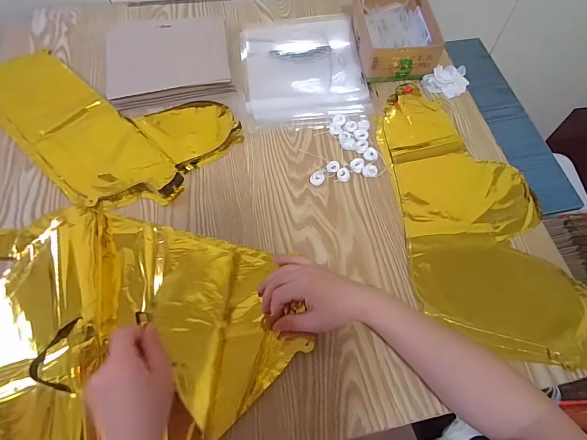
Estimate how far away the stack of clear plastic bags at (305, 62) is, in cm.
62.6
